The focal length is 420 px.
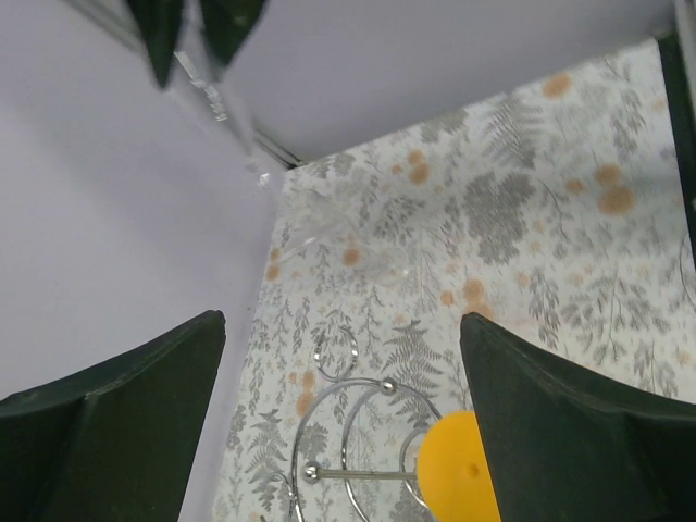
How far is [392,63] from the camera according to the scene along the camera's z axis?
28.32 inches

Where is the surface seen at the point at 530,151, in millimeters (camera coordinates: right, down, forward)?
(258, -166, 605)

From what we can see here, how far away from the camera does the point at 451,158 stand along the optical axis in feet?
2.263

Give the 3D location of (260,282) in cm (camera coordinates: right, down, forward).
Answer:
(-18.9, 3.2, 88.5)

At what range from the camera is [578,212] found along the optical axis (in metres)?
0.531

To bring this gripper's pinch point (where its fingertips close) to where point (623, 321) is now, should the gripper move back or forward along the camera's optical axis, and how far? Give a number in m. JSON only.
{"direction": "forward", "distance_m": 0.308}

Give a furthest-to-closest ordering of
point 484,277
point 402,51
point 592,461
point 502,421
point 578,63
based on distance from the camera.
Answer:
point 402,51
point 578,63
point 484,277
point 502,421
point 592,461

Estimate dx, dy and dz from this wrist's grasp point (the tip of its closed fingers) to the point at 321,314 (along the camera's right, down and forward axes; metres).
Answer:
(-0.048, 0.065, 0.593)

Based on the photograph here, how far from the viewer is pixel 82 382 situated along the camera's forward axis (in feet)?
0.279

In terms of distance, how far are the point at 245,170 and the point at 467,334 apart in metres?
0.839

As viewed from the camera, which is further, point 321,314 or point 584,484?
point 321,314

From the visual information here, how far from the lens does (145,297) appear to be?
0.700 metres

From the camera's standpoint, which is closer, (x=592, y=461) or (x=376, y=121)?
(x=592, y=461)

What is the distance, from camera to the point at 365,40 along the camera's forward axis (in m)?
0.684

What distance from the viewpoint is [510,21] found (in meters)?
0.614

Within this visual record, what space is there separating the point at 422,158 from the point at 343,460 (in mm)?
499

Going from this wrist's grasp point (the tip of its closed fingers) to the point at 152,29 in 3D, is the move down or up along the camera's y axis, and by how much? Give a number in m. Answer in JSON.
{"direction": "up", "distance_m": 0.188}

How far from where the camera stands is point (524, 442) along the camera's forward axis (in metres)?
0.097

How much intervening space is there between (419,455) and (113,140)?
68.3 centimetres

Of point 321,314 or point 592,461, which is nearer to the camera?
point 592,461

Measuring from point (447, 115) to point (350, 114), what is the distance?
8.45 inches

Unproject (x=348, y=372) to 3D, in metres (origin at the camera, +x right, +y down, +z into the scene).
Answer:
(-0.003, 0.165, 0.660)

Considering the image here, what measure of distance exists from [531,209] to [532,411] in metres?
0.533

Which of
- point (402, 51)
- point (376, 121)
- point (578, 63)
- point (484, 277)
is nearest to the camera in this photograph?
point (484, 277)

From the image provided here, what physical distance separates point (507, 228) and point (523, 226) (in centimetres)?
2.2

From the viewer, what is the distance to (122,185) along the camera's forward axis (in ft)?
2.278

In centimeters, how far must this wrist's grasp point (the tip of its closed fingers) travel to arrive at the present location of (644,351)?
42.8
